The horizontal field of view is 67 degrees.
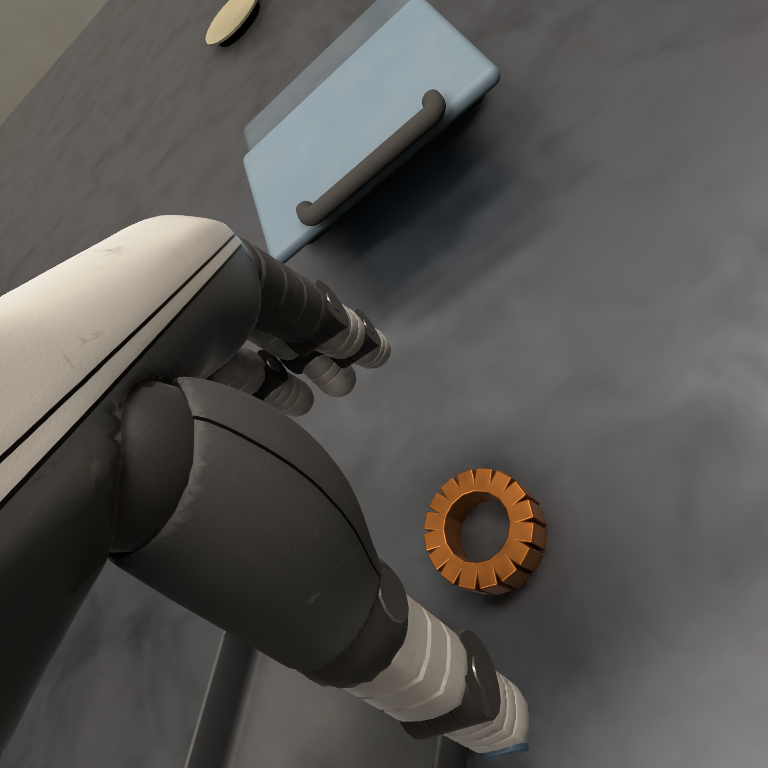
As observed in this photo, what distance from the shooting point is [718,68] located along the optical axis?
12.39 inches

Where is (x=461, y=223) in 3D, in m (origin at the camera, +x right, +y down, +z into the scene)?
(0.051, -0.106, 0.378)

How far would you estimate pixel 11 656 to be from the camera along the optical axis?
7.4 cm

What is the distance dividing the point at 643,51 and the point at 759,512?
0.929 ft

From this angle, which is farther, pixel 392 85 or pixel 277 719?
pixel 392 85

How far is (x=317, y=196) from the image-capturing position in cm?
37.4

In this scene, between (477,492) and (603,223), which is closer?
(477,492)

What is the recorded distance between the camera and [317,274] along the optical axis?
1.457 ft

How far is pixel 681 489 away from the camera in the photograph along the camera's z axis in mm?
241

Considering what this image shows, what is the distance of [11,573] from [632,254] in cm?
30.1

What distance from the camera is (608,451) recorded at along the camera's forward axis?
0.264 metres

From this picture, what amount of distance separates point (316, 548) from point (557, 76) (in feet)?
1.257

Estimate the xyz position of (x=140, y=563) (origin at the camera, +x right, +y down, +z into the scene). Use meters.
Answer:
(-0.043, 0.031, 0.101)

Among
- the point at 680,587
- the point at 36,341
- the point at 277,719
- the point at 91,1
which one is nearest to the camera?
the point at 36,341

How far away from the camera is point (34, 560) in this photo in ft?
0.246

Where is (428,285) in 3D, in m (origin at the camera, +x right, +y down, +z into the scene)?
(0.029, -0.064, 0.372)

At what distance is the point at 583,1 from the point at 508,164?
137mm

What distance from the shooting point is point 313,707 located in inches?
11.50

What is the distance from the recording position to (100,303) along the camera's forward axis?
10.3cm

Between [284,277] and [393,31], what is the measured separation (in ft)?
0.995

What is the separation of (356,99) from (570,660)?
0.361m

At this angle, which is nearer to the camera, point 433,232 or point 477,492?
point 477,492

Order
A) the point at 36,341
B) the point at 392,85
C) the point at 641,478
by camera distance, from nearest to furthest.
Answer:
the point at 36,341
the point at 641,478
the point at 392,85
